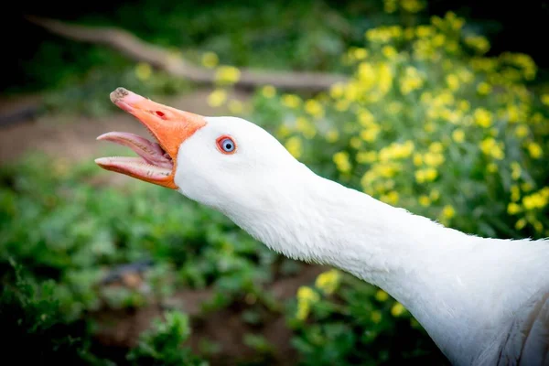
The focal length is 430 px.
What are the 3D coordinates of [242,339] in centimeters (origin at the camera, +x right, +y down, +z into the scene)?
(-24, 114, 318)

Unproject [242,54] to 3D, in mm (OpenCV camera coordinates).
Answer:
(-555, -2259, 7625)

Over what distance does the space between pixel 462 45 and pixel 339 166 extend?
266cm

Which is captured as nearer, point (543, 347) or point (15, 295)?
point (543, 347)

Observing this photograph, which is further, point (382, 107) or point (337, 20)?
point (337, 20)

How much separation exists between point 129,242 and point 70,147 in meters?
2.49

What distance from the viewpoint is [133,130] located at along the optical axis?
601 centimetres

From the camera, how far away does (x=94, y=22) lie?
894 cm

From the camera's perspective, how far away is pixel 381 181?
2979 millimetres

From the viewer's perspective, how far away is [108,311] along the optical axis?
3.27 m

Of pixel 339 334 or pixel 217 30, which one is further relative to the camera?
pixel 217 30

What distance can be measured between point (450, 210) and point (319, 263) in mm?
1065

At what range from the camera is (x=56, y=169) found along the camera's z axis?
16.2 feet

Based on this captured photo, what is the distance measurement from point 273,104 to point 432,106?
2.09m

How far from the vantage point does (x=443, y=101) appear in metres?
3.44

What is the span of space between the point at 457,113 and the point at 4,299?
10.3 ft

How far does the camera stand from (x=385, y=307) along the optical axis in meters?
2.65

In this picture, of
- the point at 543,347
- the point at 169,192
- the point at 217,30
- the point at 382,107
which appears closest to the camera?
the point at 543,347

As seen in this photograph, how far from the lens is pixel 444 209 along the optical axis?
253cm

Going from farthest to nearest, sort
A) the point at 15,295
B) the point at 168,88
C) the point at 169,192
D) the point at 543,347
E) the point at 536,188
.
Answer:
the point at 168,88 → the point at 169,192 → the point at 536,188 → the point at 15,295 → the point at 543,347

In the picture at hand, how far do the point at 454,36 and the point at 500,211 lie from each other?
239 cm

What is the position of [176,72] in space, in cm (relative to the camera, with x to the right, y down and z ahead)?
(-152, -171, 671)

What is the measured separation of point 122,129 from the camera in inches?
239
